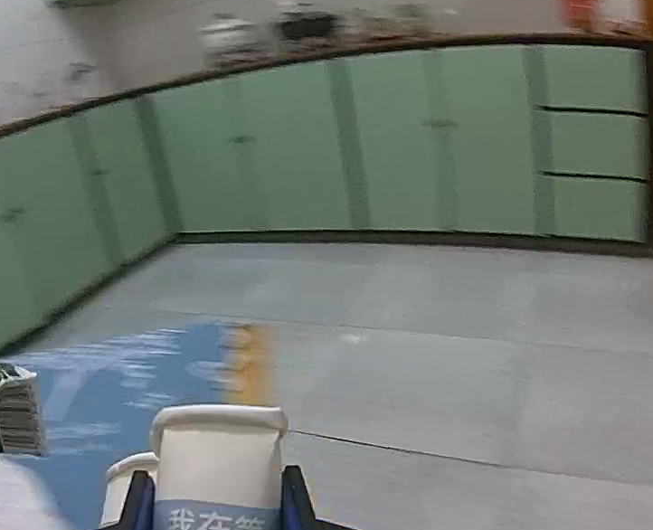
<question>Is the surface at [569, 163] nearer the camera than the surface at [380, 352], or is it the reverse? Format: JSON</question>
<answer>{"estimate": "surface at [380, 352]"}</answer>
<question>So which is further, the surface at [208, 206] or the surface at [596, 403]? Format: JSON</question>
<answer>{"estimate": "surface at [208, 206]"}</answer>
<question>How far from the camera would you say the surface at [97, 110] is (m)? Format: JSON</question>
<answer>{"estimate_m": 2.10}</answer>
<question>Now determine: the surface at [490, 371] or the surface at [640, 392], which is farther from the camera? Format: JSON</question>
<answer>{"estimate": "surface at [490, 371]"}</answer>
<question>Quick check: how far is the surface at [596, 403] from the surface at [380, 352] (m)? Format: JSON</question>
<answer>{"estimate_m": 0.59}</answer>
